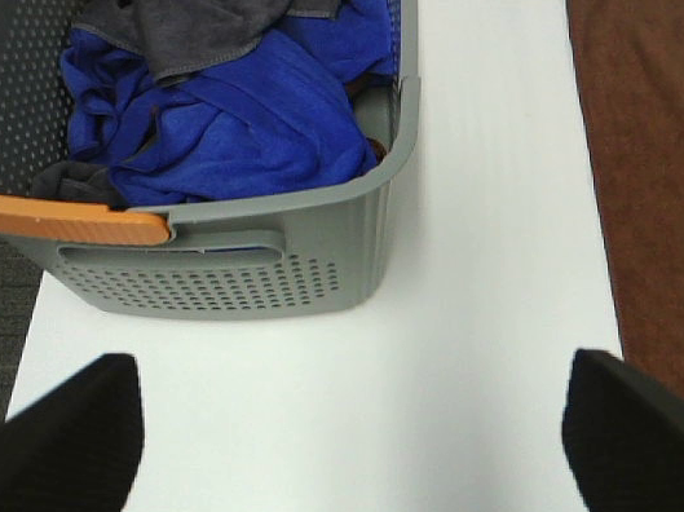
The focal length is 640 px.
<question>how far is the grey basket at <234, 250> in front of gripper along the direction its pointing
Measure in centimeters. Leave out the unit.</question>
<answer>23.3</answer>
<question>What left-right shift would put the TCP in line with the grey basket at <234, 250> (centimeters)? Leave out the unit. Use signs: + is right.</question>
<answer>-6.4</answer>
